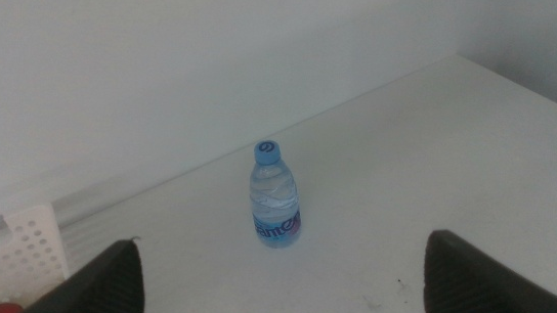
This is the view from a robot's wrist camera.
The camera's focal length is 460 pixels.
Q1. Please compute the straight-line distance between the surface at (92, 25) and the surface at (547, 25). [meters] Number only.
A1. 0.856

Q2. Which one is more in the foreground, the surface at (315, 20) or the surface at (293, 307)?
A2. surface at (293, 307)

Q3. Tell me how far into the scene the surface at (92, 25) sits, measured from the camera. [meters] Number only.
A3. 0.580

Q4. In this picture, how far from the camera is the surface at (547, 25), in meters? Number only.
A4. 0.938

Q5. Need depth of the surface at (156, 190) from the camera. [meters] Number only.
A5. 0.750

